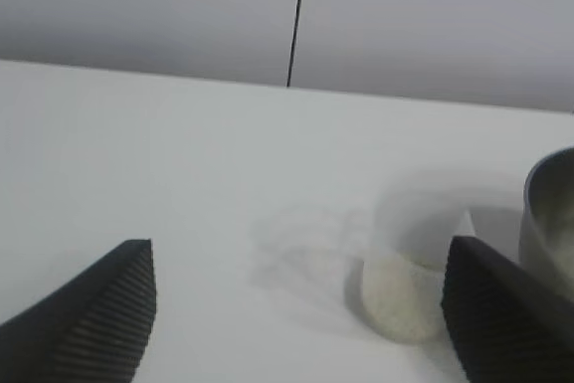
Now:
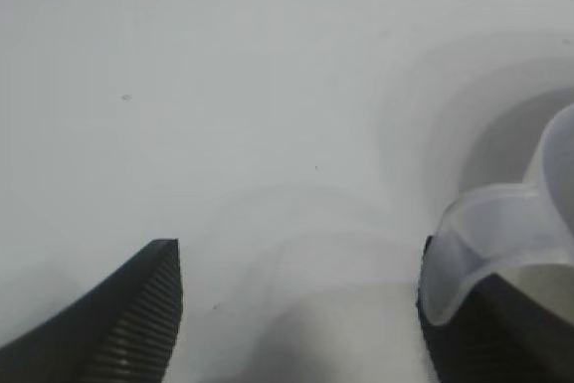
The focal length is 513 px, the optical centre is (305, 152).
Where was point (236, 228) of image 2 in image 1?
[297, 214]
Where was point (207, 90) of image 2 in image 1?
[307, 151]
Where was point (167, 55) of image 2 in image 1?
[294, 129]
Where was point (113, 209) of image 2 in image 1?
[248, 190]
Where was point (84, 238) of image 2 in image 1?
[233, 197]
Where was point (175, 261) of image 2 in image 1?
on the gripper
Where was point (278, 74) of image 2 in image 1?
[346, 153]
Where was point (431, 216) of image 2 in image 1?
[391, 238]
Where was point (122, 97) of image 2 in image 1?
[266, 144]
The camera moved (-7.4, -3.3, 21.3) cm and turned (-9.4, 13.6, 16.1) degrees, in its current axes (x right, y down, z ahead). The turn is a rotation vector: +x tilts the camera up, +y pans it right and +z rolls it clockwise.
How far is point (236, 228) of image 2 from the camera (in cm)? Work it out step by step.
In image 1: (297, 214)
Lens distortion: small
Corrected for the turn = (297, 214) rotated by (9.4, -13.6, -16.1) degrees = (181, 148)
Disparity in y = 148 − 228 = -80 px
Pixels from centre = 148 − 152 = -4 px
Depth = (focal length × move down − pixels from centre × move ahead) / disparity = (513 × (-3.3) − (-4) × 21.3) / (-80) = (-1692.9 − (-85.2)) / (-80) = -1607.7 / (-80) = 20.1 cm
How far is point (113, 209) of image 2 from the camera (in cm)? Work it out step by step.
In image 1: (248, 190)
Lens distortion: small
Corrected for the turn = (248, 190) rotated by (9.4, -13.6, -16.1) degrees = (122, 139)
Disparity in y = 139 − 209 = -70 px
Pixels from centre = 139 − 152 = -13 px
Depth = (focal length × move down − pixels from centre × move ahead) / disparity = (513 × (-3.3) − (-13) × 21.3) / (-70) = (-1692.9 − (-276.9)) / (-70) = -1416 / (-70) = 20.2 cm
